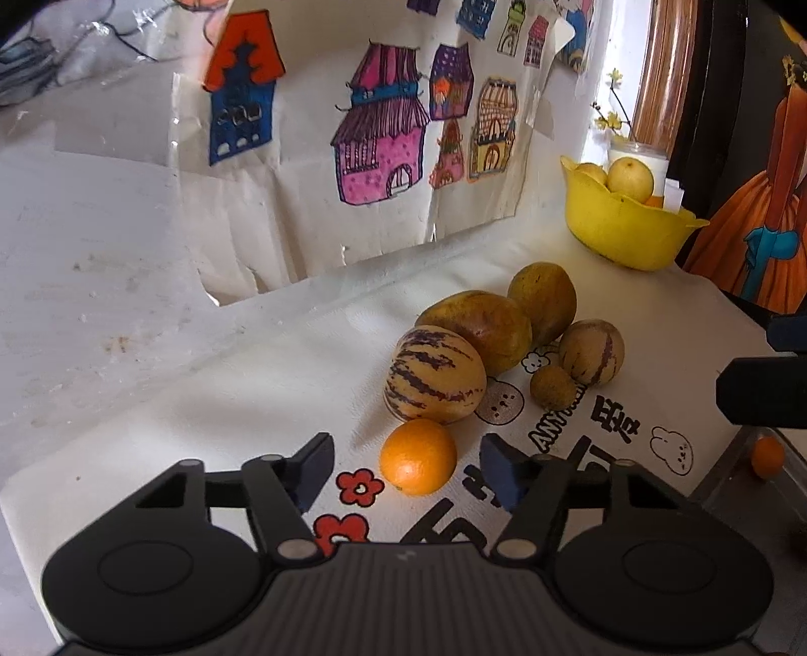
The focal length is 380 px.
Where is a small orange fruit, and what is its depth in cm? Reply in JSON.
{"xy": [418, 454], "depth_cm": 15.4}
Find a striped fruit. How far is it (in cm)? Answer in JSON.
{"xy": [435, 379], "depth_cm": 16.9}
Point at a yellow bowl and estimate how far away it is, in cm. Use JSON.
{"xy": [643, 237], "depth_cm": 36.2}
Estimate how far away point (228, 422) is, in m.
0.180
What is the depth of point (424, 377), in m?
0.169
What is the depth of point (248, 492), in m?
0.078
